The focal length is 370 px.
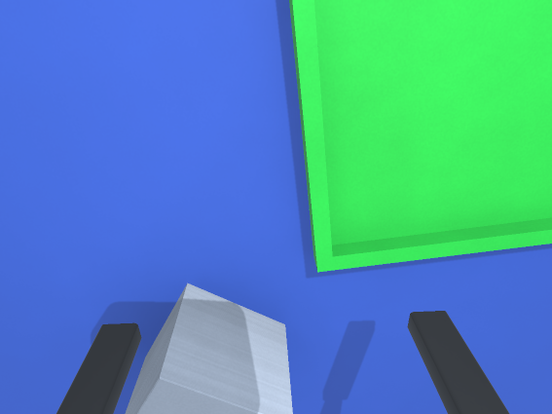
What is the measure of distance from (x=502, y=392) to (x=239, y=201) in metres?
0.16

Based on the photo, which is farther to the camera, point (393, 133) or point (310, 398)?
point (310, 398)

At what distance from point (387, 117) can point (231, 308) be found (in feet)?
0.30

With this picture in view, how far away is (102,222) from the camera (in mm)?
134

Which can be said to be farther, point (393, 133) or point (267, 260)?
point (267, 260)

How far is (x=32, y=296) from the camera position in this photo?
146mm

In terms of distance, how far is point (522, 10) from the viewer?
107 mm

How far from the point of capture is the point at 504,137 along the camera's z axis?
123 mm

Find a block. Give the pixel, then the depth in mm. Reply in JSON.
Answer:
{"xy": [212, 376], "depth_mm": 115}

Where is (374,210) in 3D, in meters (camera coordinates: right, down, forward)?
(0.035, 0.001, 0.133)

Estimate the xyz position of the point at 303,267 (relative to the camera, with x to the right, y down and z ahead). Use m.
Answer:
(0.011, 0.024, 0.145)

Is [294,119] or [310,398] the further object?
[310,398]

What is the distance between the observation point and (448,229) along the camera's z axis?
13.7 centimetres

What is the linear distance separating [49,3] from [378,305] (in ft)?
0.51

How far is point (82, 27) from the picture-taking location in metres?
0.11

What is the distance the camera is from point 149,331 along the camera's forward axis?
0.512 ft

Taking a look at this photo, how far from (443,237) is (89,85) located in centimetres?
13.0

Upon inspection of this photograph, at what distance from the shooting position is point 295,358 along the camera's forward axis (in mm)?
166
